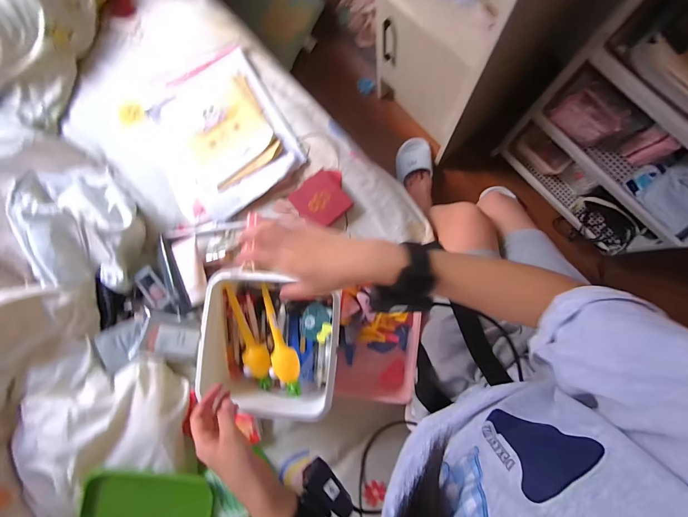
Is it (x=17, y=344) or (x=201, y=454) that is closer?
(x=201, y=454)

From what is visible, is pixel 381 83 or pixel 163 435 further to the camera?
pixel 381 83

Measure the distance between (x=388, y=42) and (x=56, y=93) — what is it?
0.720 meters

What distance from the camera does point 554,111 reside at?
731mm

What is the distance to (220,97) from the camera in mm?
603

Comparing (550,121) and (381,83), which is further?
(381,83)

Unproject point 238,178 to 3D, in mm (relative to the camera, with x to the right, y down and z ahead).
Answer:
(-190, -144, 581)

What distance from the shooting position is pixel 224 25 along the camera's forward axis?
634mm

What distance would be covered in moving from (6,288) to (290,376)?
0.473 meters

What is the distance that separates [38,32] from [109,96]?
0.153 meters

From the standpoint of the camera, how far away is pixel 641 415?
0.204 meters

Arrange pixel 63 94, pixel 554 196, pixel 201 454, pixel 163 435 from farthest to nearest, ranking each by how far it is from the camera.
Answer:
pixel 554 196, pixel 63 94, pixel 163 435, pixel 201 454

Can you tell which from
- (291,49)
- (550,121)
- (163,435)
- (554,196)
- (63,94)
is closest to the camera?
(163,435)

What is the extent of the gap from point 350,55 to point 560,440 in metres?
1.239

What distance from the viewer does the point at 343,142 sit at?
23.82 inches

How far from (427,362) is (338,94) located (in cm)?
105.3

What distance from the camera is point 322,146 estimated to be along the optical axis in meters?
0.596

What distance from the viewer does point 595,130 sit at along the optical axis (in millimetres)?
696

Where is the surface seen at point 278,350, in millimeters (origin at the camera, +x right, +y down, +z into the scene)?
(-105, 145, 511)

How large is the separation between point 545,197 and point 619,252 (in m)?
0.241

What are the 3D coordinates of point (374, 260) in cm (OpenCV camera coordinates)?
(3.1, 0.2, 32.7)

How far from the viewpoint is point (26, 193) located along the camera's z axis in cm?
53.4

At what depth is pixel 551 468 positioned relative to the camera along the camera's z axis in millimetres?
212
